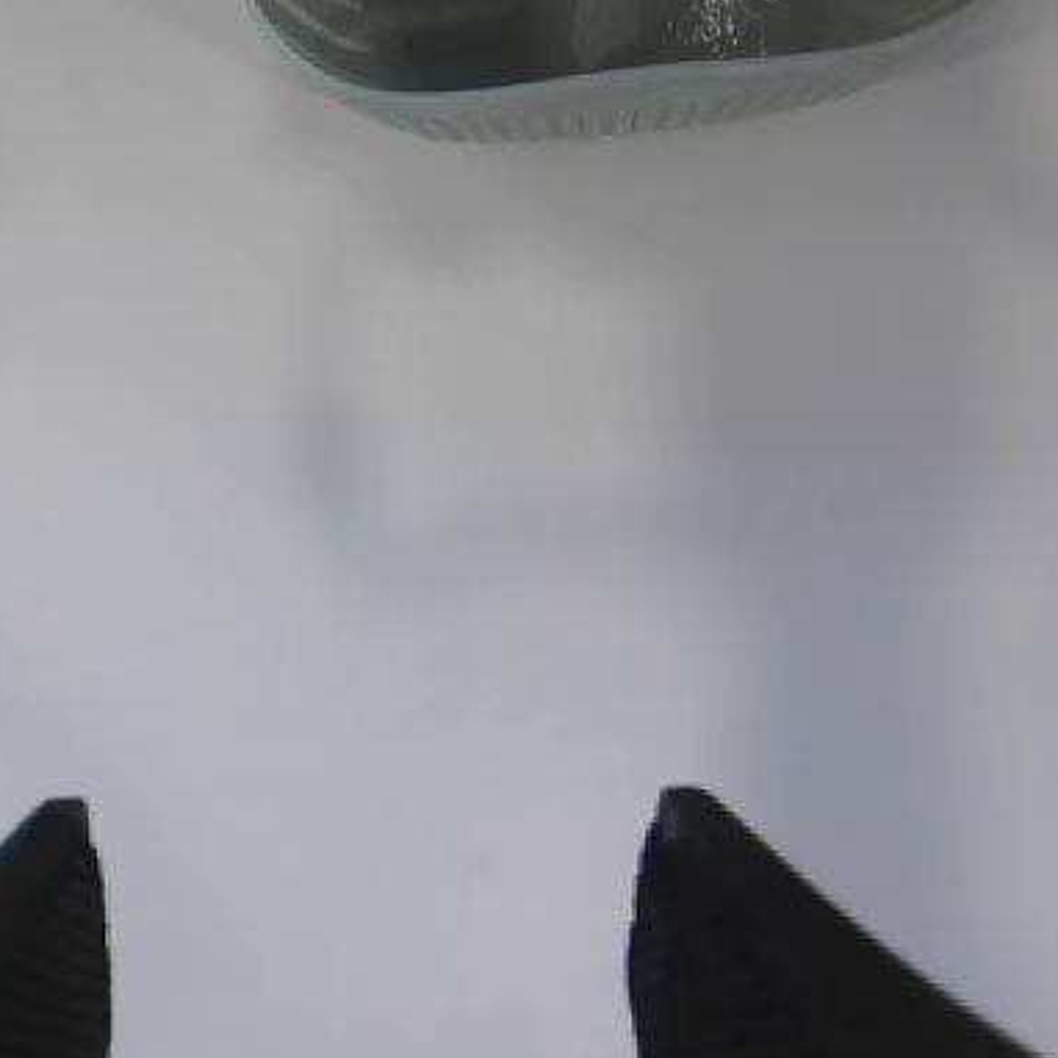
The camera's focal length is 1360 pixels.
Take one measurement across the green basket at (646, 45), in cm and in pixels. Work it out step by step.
Real span ≈ 12.1 cm
Opposite edges: (275, 37), (931, 37)
Span in the image = 931 - 275 = 656 px
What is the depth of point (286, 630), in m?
0.351
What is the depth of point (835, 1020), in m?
0.082
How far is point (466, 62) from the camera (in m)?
0.335
